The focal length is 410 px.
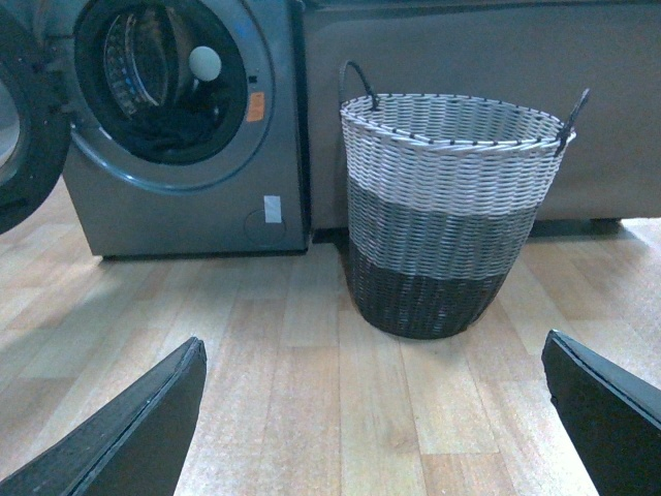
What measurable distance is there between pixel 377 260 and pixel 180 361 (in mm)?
726

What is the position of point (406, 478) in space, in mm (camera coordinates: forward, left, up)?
(591, -109, -327)

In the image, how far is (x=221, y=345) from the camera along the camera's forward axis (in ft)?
2.728

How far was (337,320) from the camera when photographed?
34.94 inches

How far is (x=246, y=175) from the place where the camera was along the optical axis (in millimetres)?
999

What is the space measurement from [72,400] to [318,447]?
44.5 cm

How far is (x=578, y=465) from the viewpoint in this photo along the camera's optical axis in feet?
0.278

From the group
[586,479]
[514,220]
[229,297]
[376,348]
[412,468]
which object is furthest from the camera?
[229,297]

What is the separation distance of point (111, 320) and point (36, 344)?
14.3cm

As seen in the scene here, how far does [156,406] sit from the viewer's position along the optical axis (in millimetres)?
77

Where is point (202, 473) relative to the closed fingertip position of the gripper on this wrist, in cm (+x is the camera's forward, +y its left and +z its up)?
(50.2, 19.7, -30.3)

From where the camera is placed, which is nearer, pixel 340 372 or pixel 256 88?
pixel 340 372

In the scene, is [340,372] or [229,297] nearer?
[340,372]

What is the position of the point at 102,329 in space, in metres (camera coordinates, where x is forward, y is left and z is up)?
(0.878, 0.491, -0.164)

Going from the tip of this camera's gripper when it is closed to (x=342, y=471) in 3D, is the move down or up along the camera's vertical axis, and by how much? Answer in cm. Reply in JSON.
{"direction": "down", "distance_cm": 29.9}

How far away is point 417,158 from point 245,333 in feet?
1.617

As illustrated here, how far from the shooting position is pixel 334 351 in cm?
81.2

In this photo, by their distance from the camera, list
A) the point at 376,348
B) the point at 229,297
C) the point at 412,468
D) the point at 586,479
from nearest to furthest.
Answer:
1. the point at 586,479
2. the point at 412,468
3. the point at 376,348
4. the point at 229,297

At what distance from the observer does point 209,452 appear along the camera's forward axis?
2.068 ft

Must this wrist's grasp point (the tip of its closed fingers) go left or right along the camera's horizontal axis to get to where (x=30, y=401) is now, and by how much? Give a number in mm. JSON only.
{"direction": "left", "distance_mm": 537}

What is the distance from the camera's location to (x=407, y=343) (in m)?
0.827

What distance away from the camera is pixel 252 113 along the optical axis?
0.922m

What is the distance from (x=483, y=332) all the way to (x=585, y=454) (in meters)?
0.816

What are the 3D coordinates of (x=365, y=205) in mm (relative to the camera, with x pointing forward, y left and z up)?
(770, -64, 90)

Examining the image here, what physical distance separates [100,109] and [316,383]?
0.768m

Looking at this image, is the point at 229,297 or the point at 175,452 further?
the point at 229,297

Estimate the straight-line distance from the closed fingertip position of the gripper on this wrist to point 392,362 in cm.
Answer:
71.8
